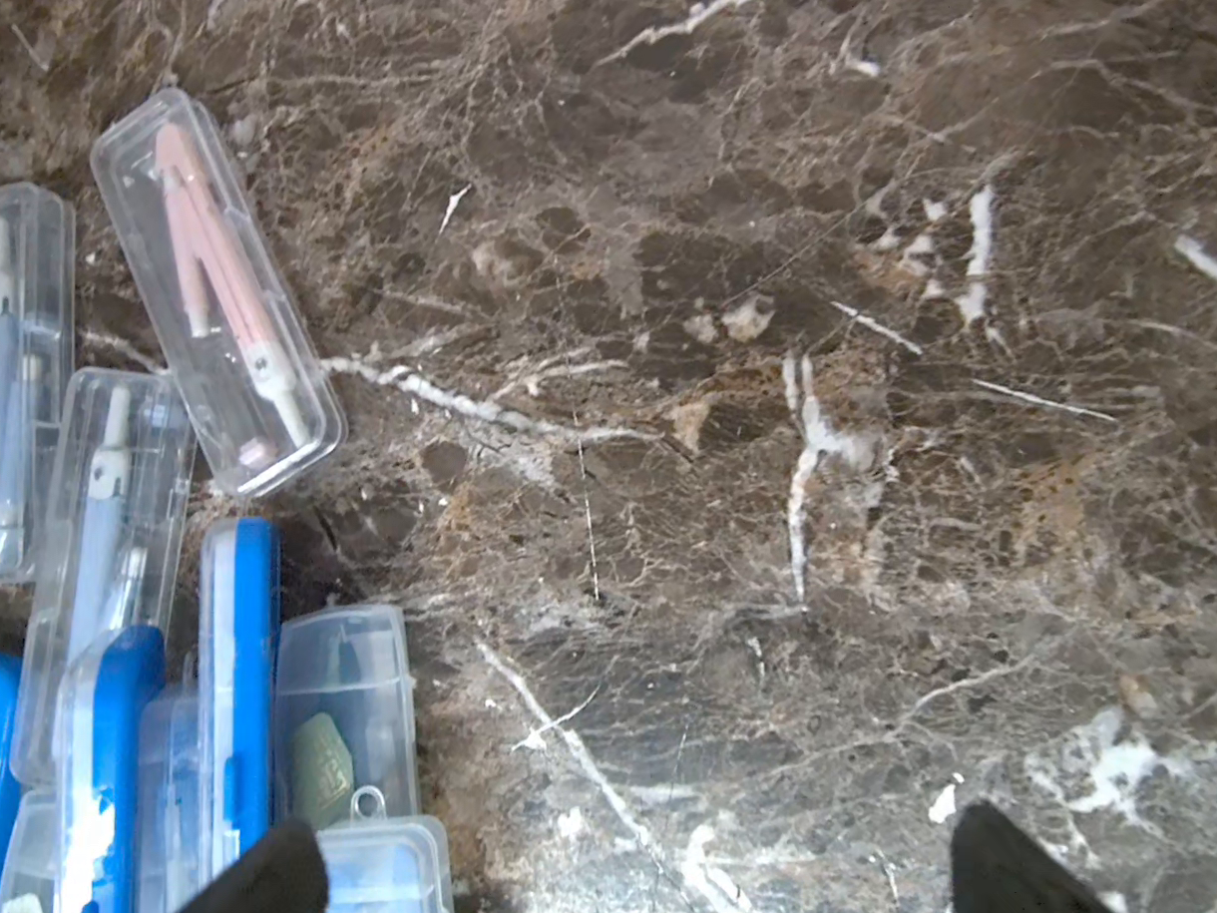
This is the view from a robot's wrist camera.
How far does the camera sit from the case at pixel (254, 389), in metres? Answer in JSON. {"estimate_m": 0.230}
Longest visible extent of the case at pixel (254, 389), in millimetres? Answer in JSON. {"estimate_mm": 139}
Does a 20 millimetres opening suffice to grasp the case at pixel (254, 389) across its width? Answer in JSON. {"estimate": false}
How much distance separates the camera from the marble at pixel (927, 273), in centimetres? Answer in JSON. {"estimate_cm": 20.4}
